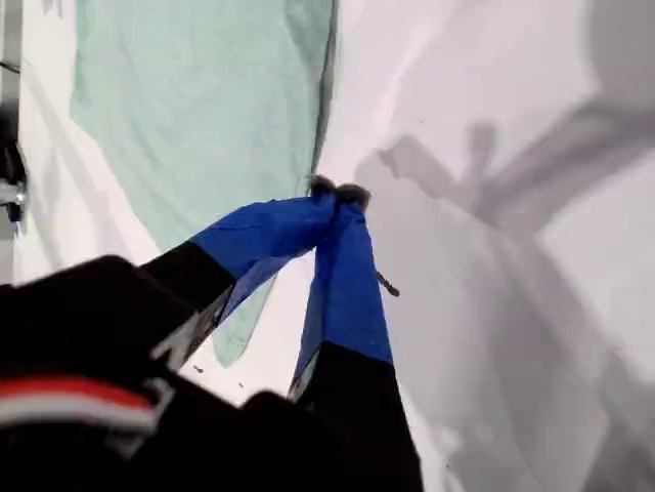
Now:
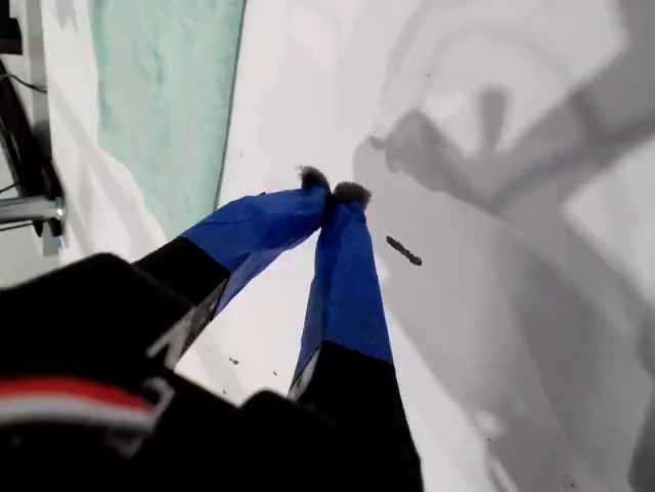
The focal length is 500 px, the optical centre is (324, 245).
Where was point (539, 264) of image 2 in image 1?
[512, 300]
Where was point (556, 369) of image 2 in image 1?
[519, 399]
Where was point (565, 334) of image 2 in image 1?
[530, 367]
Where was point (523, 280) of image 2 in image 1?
[495, 313]
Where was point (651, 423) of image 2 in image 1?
[603, 457]
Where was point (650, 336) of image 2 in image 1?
[608, 376]
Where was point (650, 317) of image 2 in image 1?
[610, 358]
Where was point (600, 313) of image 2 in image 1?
[564, 350]
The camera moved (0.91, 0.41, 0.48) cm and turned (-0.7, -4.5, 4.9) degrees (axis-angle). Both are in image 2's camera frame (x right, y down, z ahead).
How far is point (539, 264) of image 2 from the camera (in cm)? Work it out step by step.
In image 1: (512, 300)
Lens distortion: small
Without the rotation = (512, 300) rotated by (0.7, 4.5, -4.9) degrees = (562, 277)
Parallax in x = 562 − 539 = 23 px
Pixels from centre = 562 − 324 = 238 px
Depth = (focal length × move right − pixels from centre × move ahead) / parallax = (500 × 0.91 − 238 × 0.48) / 23 = (455 − 114.24) / 23 = 340.76 / 23 = 14.8 cm
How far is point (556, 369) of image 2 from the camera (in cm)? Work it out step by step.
In image 1: (519, 399)
Lens distortion: small
Without the rotation = (519, 399) rotated by (0.7, 4.5, -4.9) degrees = (578, 378)
Parallax in x = 578 − 556 = 22 px
Pixels from centre = 578 − 324 = 254 px
Depth = (focal length × move right − pixels from centre × move ahead) / parallax = (500 × 0.91 − 254 × 0.48) / 22 = (455 − 121.92) / 22 = 333.08 / 22 = 15.1 cm
